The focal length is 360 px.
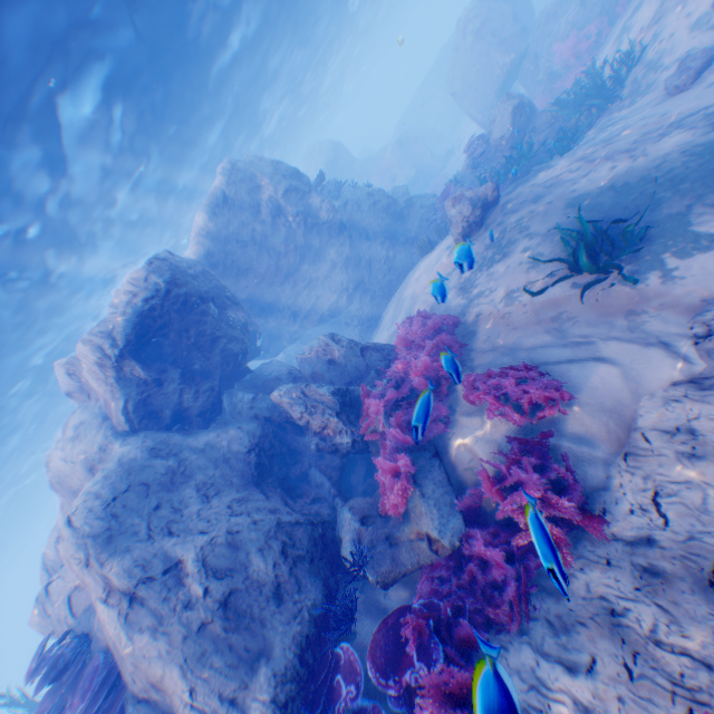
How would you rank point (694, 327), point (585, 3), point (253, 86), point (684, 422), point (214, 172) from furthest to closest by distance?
point (214, 172) → point (253, 86) → point (585, 3) → point (694, 327) → point (684, 422)

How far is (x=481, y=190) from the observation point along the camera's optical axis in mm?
9797

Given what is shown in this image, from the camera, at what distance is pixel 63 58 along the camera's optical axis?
864 cm

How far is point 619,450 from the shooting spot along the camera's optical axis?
179 inches

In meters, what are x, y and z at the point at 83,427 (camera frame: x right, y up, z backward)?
(-7.03, -1.82, -9.16)

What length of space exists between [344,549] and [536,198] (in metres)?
8.63

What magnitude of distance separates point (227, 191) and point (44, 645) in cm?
1383

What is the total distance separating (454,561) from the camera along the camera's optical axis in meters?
4.89

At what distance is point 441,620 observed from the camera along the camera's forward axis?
4188 mm

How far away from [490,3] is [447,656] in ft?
99.3

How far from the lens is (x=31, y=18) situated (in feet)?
24.5

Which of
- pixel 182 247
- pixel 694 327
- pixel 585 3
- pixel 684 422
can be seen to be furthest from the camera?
pixel 182 247

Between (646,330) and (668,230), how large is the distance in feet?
6.65

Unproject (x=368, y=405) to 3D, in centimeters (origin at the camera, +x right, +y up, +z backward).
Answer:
(24, -101, -743)

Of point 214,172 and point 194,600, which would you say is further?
point 214,172

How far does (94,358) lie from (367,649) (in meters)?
8.19

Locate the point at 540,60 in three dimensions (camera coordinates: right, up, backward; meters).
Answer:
(9.07, 14.64, -17.64)

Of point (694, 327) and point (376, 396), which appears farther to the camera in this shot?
point (376, 396)

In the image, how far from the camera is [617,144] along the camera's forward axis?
8.12 metres

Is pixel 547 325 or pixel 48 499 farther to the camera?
pixel 48 499

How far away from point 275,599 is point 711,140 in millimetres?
10879

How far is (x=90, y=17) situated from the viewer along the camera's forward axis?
28.2 ft

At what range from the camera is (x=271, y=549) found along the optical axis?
590 centimetres
